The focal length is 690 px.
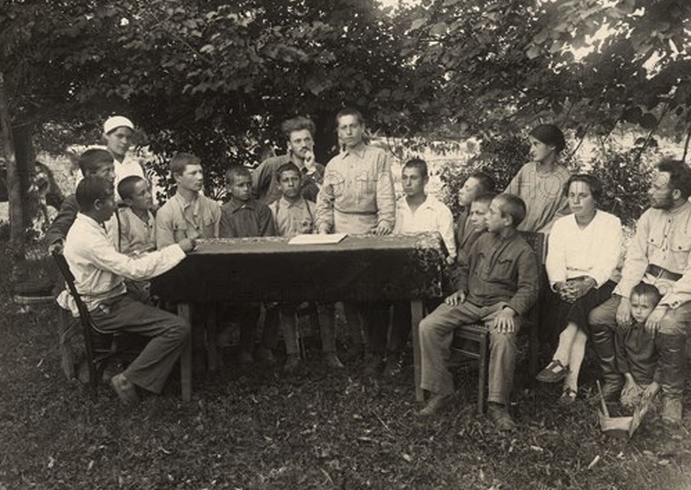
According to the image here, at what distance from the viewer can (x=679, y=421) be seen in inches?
153

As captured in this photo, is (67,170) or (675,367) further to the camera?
(67,170)

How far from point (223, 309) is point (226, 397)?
33.0 inches

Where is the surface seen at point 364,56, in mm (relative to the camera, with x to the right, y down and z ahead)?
(197, -1920, 6962)

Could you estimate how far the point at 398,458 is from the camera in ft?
12.0

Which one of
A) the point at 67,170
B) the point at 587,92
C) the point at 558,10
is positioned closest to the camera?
the point at 558,10

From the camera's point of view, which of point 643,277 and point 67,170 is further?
point 67,170

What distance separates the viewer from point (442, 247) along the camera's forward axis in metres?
4.46

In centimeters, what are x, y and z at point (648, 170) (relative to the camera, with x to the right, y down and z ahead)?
(374, -91, 847)

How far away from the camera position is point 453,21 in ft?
16.4

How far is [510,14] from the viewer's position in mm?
4633

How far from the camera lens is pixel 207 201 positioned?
207 inches

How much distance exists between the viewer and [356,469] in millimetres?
3574

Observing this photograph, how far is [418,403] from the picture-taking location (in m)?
4.34

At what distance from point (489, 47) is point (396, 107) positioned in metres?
2.09

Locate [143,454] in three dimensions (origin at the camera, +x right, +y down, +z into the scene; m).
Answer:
(-1.12, 1.16, 3.81)

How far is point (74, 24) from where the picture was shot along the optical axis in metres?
6.79

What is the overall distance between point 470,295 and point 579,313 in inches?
26.9

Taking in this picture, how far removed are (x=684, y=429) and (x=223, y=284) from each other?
281cm

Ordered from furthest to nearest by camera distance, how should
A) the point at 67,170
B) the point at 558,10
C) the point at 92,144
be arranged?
the point at 67,170
the point at 92,144
the point at 558,10

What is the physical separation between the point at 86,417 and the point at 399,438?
6.50 feet

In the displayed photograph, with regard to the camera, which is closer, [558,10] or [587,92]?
[558,10]

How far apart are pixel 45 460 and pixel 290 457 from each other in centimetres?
138
